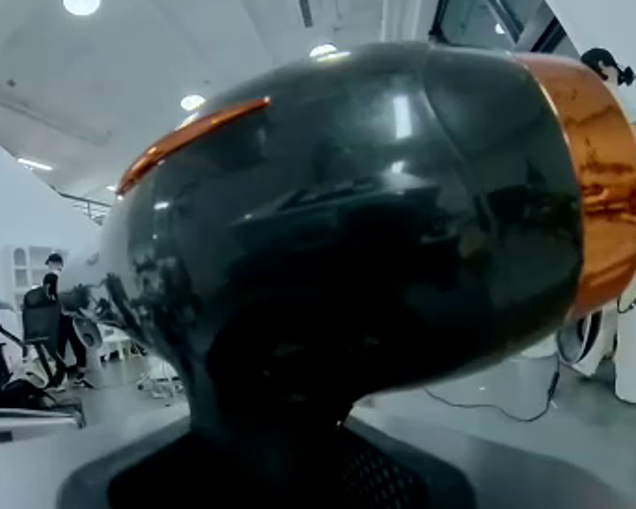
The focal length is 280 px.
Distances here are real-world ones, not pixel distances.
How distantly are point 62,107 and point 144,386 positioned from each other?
6661mm

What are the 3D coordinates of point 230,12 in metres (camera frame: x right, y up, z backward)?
(-1.527, 4.806, -4.272)

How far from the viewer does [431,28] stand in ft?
13.606

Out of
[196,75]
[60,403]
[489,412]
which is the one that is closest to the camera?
[489,412]

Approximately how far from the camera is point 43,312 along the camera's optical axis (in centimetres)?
161.6

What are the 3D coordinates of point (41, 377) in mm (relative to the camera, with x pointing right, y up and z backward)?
(-1883, -874, -1259)

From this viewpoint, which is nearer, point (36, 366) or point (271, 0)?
point (36, 366)

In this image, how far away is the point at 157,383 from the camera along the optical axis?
84.92 inches

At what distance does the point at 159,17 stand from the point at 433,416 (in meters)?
6.776

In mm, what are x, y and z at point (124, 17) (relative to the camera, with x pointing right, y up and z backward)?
(-3284, 4371, -3338)

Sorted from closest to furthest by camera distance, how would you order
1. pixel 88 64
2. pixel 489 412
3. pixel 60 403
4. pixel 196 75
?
pixel 489 412, pixel 60 403, pixel 88 64, pixel 196 75

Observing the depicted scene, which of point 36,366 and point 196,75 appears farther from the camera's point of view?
point 196,75

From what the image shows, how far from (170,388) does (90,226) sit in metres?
3.956

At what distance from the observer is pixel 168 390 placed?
2113 millimetres

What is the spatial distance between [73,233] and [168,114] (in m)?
4.245

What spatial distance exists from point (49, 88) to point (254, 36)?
463.8 cm

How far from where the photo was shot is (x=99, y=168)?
6883 millimetres

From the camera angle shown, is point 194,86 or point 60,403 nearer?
point 60,403

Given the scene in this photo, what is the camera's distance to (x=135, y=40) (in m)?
3.913

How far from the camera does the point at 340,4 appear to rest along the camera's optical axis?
13.413 ft

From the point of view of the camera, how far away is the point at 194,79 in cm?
549.9

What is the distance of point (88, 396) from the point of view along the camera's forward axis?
204.5 centimetres

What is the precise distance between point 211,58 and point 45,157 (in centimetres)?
554.7
